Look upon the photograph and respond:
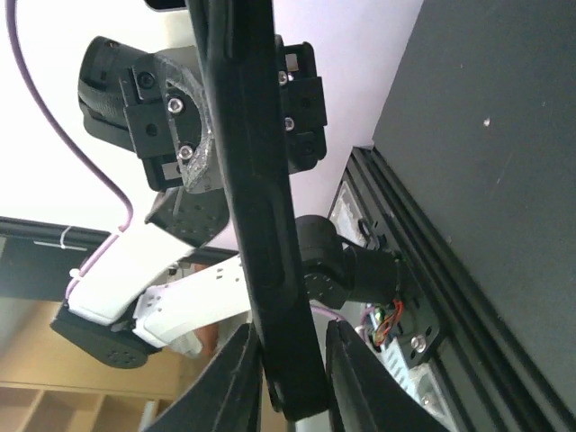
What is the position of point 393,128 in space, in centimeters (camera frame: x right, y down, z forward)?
(15.7, -12.8, 50.6)

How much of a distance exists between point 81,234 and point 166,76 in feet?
2.131

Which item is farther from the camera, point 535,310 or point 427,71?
point 427,71

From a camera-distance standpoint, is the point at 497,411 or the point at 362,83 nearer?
the point at 497,411

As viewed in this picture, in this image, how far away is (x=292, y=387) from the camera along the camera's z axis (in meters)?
0.081

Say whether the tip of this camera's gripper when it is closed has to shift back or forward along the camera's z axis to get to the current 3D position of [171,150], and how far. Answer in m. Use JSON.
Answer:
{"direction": "forward", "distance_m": 0.089}

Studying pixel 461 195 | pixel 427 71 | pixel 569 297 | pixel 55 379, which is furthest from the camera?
pixel 55 379

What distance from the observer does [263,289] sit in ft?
0.239

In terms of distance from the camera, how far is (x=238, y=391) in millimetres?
64

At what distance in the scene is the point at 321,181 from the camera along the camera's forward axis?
702mm

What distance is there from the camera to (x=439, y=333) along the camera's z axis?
31.5 centimetres

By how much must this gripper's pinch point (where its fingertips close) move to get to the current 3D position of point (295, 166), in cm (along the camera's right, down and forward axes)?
(0.3, -6.0, 9.5)

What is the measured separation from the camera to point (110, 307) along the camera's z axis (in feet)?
1.234

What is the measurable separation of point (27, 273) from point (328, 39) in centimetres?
81.9

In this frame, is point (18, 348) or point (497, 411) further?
point (18, 348)

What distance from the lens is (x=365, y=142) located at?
2.145ft

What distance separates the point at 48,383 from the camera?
3.265m

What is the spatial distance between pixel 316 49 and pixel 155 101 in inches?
17.89

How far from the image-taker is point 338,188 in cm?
70.5

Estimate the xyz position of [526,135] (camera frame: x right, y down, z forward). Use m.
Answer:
(0.187, -0.063, 0.268)

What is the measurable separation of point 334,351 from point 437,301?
0.290 metres

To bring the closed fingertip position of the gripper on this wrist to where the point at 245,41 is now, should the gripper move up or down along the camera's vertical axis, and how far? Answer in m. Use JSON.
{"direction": "up", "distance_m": 0.061}

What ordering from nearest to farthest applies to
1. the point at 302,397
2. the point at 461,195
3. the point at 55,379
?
the point at 302,397
the point at 461,195
the point at 55,379

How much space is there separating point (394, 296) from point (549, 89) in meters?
0.236

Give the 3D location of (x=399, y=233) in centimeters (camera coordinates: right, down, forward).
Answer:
(13.8, 2.0, 42.4)

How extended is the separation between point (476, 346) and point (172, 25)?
30.6 cm

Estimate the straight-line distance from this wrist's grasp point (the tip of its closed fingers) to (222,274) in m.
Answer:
0.302
